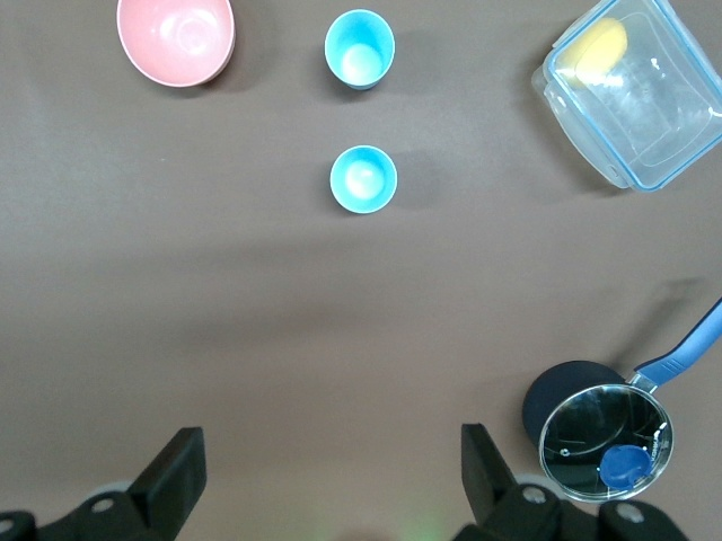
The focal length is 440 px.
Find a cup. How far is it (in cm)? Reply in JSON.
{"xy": [359, 45], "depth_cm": 54.7}
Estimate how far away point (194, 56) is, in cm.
55.4
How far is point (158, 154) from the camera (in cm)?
58.5
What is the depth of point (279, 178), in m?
0.588
